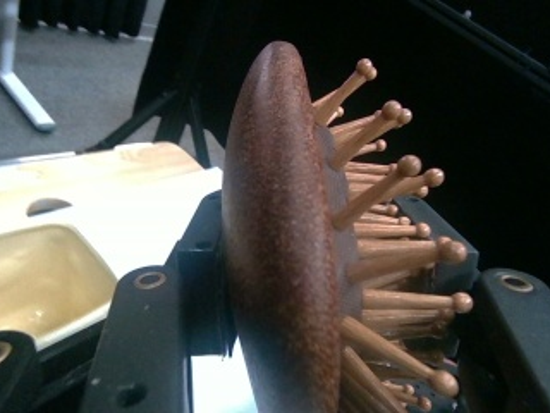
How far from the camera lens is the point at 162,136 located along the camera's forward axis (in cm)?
152.4

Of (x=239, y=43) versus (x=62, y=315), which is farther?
(x=239, y=43)

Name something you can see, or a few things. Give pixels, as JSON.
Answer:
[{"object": "ball-tipped bristles", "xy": [392, 233]}]

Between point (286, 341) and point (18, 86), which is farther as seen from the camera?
point (18, 86)

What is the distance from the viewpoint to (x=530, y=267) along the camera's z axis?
97.3cm

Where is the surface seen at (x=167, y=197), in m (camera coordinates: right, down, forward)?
(-0.138, -0.012, 0.476)

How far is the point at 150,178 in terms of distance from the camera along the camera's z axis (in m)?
0.512

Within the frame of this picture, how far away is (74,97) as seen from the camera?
161.8 cm

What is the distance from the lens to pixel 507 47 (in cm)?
86.5

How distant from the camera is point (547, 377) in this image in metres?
0.053

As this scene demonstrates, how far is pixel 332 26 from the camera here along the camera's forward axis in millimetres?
1130

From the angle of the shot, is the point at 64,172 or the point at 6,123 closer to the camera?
the point at 64,172

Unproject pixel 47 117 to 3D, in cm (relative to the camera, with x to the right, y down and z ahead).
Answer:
(-84.6, -32.9, 136.9)

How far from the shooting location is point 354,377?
71mm

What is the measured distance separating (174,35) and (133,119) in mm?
343

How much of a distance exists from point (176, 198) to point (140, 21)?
2196mm

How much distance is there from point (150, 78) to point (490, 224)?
1256mm

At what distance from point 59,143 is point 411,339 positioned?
1.549 meters
